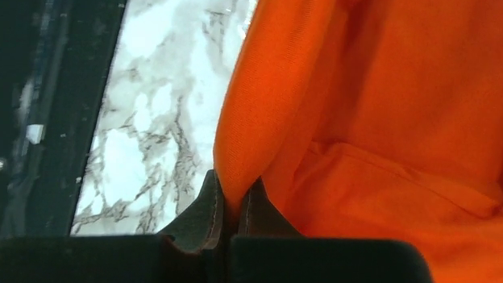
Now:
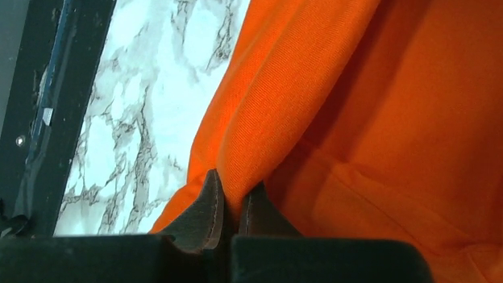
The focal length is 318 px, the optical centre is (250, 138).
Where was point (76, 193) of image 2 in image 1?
[93, 211]
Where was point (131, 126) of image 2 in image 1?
[164, 136]
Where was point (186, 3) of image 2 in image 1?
[221, 15]
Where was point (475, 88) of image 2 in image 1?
[486, 90]
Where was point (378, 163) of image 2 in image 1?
[423, 148]
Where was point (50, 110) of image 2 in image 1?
[38, 126]
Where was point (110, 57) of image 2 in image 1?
[125, 67]
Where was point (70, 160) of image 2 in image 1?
[79, 179]
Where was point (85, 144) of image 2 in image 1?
[100, 160]
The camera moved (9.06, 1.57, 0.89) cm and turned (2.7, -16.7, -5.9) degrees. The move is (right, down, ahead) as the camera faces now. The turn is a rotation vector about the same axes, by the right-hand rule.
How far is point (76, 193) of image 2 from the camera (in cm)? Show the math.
In image 1: (93, 211)
Lens distortion: small
Corrected for the turn = (93, 211) rotated by (-2.7, 16.7, 5.9) degrees = (189, 209)
Parallax in x = 189 − 76 = 113 px
Pixels from centre = 189 − 250 = -61 px
Depth = (focal length × move right − pixels from centre × move ahead) ÷ parallax = (318 × 9.06 − (-61) × 0.89) ÷ 113 = (2881.08 − (-54.29)) ÷ 113 = 2935.37 ÷ 113 = 26.0 cm
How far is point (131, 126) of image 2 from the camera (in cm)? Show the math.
In image 1: (164, 136)
Lens distortion: small
Corrected for the turn = (164, 136) rotated by (-2.7, 16.7, 5.9) degrees = (258, 147)
Parallax in x = 258 − 131 = 127 px
Pixels from centre = 258 − 250 = 8 px
Depth = (focal length × move right − pixels from centre × move ahead) ÷ parallax = (318 × 9.06 − 8 × 0.89) ÷ 127 = (2881.08 − 7.12) ÷ 127 = 2873.96 ÷ 127 = 22.6 cm
